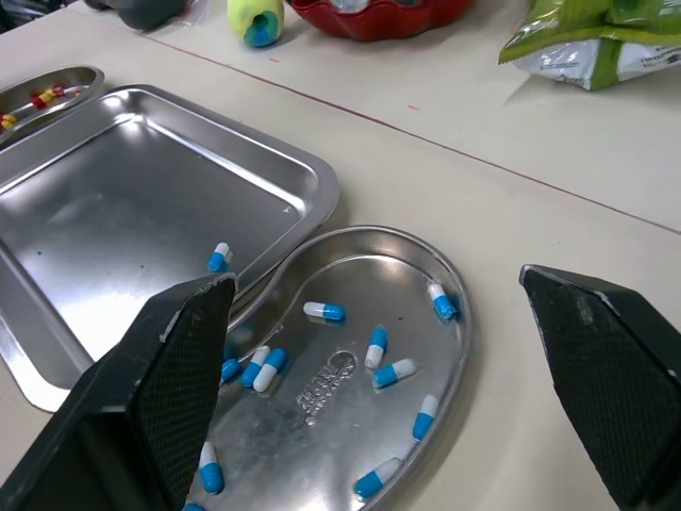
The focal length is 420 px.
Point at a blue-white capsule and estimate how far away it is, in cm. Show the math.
Location: (429, 409)
Endpoints: (416, 439), (434, 397)
Span in pixels = sqrt((434 - 416)**2 + (439 - 397)**2) = 46 px
Actual span ~ 1.9 cm
Depth = focal length * actual span / span in pixels = 420 * 1.9 / 46 = 17.3 cm
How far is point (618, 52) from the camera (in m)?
0.28
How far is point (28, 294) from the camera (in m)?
0.26
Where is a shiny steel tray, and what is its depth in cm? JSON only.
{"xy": [121, 196], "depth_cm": 32.4}
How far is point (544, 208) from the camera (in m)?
0.24
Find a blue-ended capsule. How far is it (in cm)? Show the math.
Location: (261, 353)
Endpoints: (244, 386), (265, 346)
Span in pixels = sqrt((265 - 244)**2 + (386 - 346)**2) = 45 px
Actual span ~ 2.2 cm
Depth = focal length * actual span / span in pixels = 420 * 2.2 / 45 = 20.5 cm
